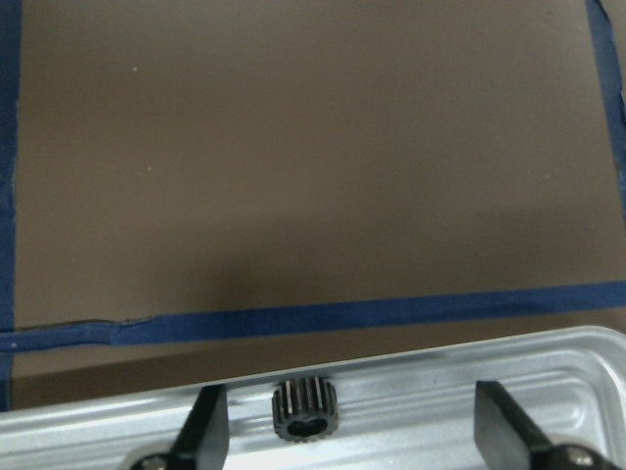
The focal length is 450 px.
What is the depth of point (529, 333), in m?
0.162
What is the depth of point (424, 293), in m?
0.172
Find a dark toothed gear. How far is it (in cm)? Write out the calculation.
Location: (303, 401)
Edge pixels: (273, 412), (337, 406)
Size in pixels = √((337 − 273)² + (412 − 406)²) = 64 px
Real size ≈ 2.1 cm
Distance from the camera = focal length × real size ÷ size in pixels = 450 × 2.1 ÷ 64 = 14.8 cm
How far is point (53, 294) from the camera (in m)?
0.167
